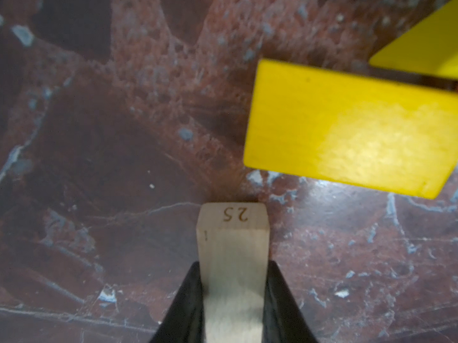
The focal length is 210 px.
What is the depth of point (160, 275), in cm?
10.8
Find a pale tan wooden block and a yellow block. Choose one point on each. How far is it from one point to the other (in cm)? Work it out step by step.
Pale tan wooden block: pixel (233, 228), depth ≈ 7.2 cm
Yellow block: pixel (383, 135), depth ≈ 5.9 cm
Difference across the image ≈ 5.0 cm
Depth difference = 7.2 - 5.9 = 1.3 cm
Distance = sqrt(difference across the image^2 + depth difference^2) = sqrt(5.0^2 + 1.3^2) = 5.2 cm
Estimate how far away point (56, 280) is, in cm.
11.7
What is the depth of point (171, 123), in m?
0.076
